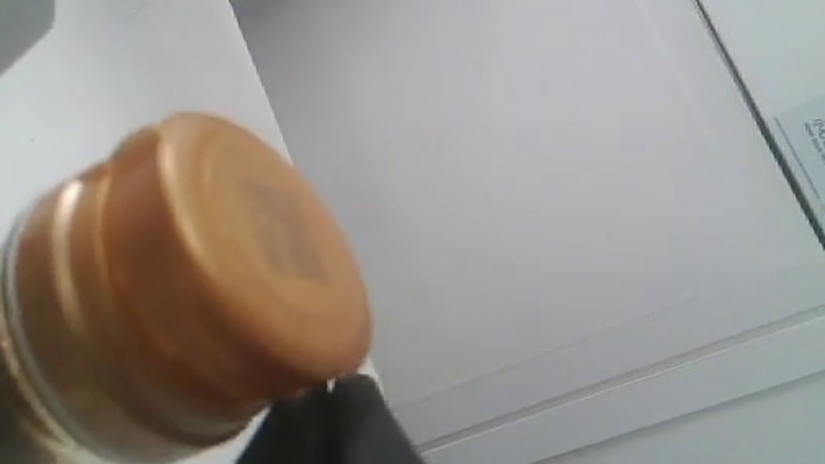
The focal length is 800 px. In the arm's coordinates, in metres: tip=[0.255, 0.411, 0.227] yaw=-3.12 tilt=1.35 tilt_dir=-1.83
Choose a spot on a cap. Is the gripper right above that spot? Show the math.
Cap: pixel (226, 265)
Where the gripper would land: below the image
Gap right in the image ≈ -0.037 m
Gap up in the image ≈ -0.004 m
Image right, in the arm's axes = (cos(yaw), sin(yaw)) = (cos(-3.12), sin(-3.12)) = (-1.000, -0.022)
Image up, in the arm's axes = (-sin(yaw), cos(yaw)) = (0.022, -1.000)
Move = gap right · image right + gap up · image up = -0.037 · (-1.000, -0.022) + (-0.004) · (0.022, -1.000) = (0.037, 0.005) m
Target = tip + move = (0.255, 0.411) + (0.037, 0.005) = (0.292, 0.416) m
Distance to move = √(0.037² + 0.005²) = 0.037 m
Lined up (within 0.02 m)? 0.037 ≥ 0.02, so no
